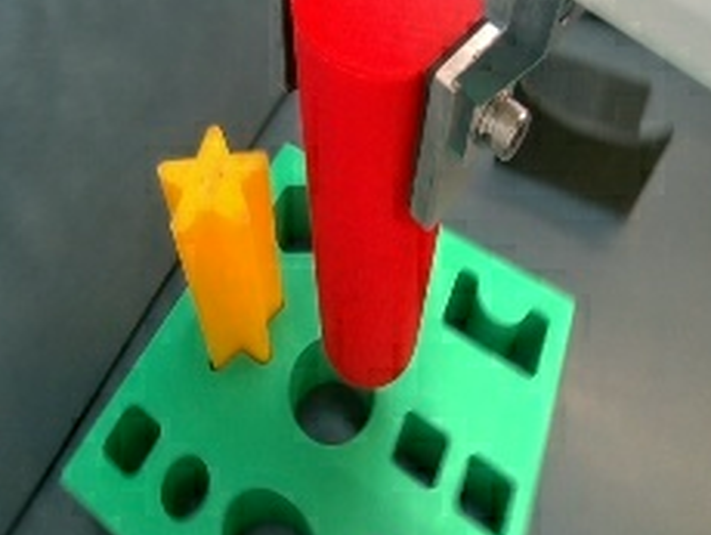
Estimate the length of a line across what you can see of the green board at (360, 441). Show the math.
Physical size ~ 23.0 cm
Endpoints: (158, 334), (527, 530)
Apparent size = sqrt((527 - 158)**2 + (530 - 334)**2) = 418 px
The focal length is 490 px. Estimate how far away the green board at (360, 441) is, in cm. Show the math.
Depth = focal length * physical size / apparent size = 490 * 23.0 / 418 = 27.0 cm
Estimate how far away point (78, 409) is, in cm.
32.8
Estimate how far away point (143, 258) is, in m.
0.371
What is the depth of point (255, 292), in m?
0.259
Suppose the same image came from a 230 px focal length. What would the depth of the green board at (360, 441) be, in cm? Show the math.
Depth = focal length * physical size / apparent size = 230 * 23.0 / 418 = 12.7 cm
